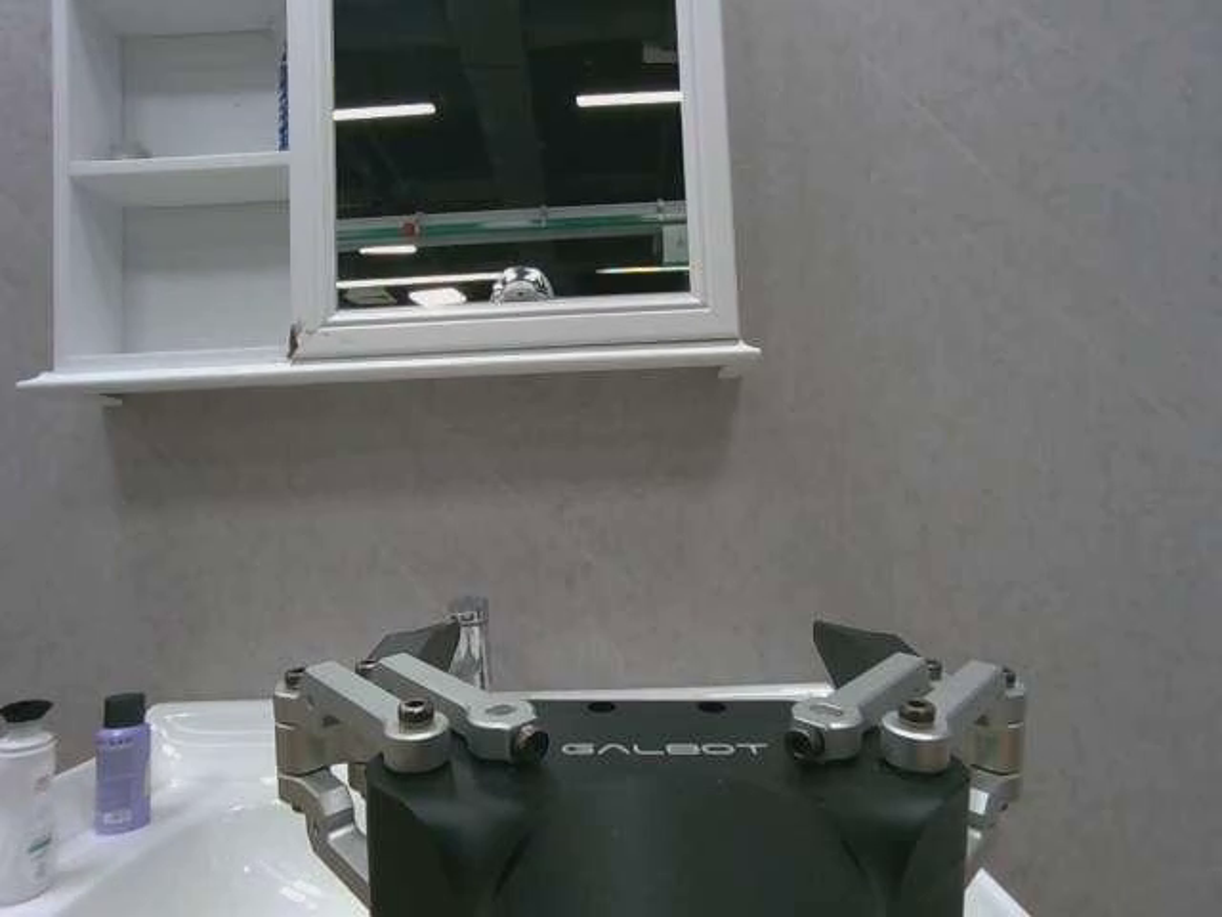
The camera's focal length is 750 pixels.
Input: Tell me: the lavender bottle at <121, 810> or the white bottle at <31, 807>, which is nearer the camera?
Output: The white bottle.
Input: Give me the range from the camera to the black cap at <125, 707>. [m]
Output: 0.685 meters.
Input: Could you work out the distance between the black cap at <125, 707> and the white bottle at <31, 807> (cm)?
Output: 12.4 centimeters.
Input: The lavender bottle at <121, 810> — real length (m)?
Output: 0.125 meters.
